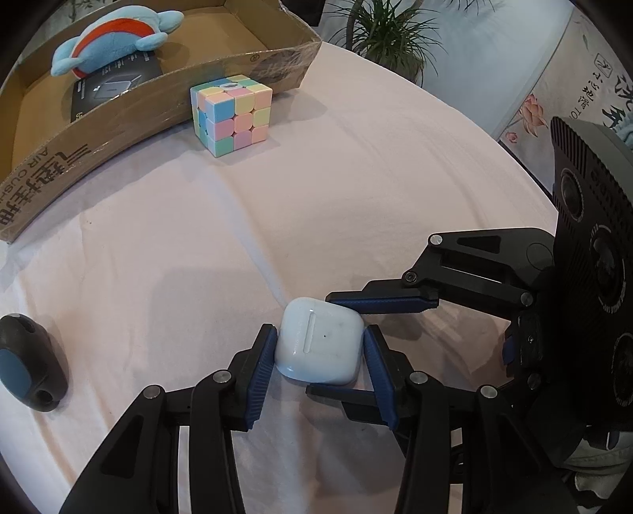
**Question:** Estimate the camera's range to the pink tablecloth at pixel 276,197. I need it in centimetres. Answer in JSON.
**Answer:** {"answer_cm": 18.4}

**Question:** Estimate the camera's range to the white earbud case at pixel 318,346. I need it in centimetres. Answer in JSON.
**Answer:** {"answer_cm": 11.2}

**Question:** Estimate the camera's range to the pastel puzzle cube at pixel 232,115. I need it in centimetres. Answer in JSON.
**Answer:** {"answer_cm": 16.5}

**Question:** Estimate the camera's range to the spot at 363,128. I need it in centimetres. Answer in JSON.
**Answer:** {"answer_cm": 26.9}

